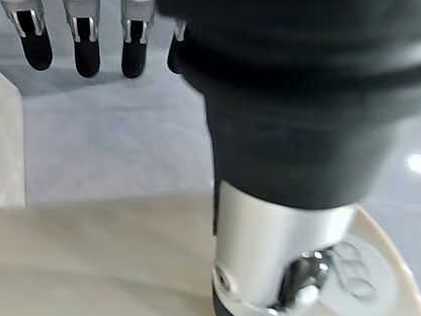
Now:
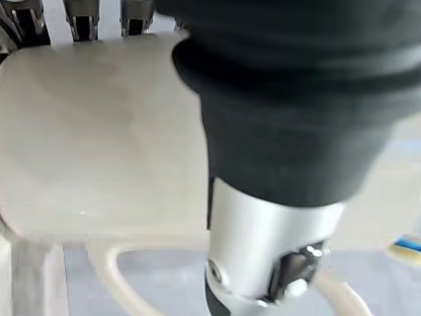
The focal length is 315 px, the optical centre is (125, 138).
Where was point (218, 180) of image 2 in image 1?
on the gripper
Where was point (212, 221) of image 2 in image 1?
on the gripper
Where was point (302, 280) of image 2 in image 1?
on the gripper
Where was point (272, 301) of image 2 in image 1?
on the gripper
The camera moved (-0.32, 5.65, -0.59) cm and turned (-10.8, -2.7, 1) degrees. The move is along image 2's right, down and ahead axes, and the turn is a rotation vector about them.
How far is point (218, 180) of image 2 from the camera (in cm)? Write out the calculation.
Same point in image 1: it moves with the camera, so can't triangulate
Depth ≈ 7.5 cm
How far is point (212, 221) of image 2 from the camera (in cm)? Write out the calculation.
Same point in image 1: it moves with the camera, so can't triangulate
Depth ≈ 8.4 cm
